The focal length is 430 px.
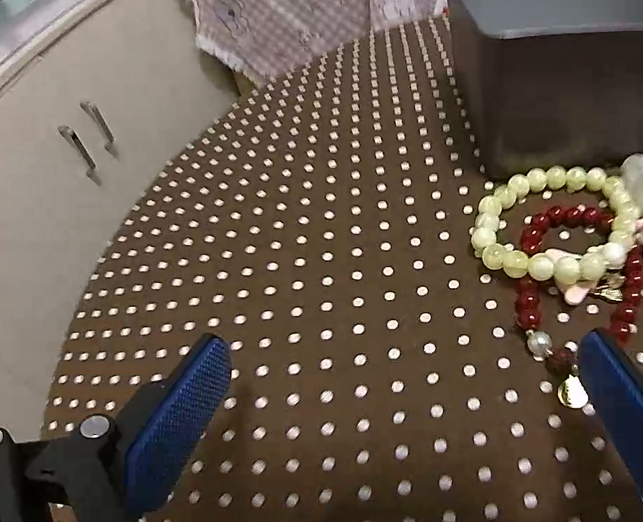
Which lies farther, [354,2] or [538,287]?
[354,2]

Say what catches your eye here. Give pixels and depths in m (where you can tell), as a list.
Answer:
- brown dotted round table [334, 314]: 0.159 m
- pale green bead bracelet [549, 220]
- dark grey open box [602, 70]: 0.125 m
- dark red bead bracelet [634, 291]
- cream cabinet [6, 175]

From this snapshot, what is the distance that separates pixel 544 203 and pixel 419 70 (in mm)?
135

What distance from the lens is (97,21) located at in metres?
0.607

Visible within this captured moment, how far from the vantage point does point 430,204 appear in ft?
0.586

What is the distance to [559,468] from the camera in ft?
0.335

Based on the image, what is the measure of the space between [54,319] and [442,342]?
641mm

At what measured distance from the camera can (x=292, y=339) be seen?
0.521ft

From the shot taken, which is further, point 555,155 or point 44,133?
point 44,133

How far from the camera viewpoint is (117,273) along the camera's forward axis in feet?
0.671

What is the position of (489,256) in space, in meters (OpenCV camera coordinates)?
(0.059, -0.001, 0.144)

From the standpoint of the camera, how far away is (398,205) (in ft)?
0.600

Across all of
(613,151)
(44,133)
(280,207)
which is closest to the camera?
(613,151)

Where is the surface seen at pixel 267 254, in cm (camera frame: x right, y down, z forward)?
(-2.4, -0.3, 18.6)

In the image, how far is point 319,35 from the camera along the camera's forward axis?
0.861m

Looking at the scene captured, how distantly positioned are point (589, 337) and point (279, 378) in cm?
10.1

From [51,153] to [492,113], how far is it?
65.2 centimetres

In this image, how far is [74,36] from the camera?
564 mm
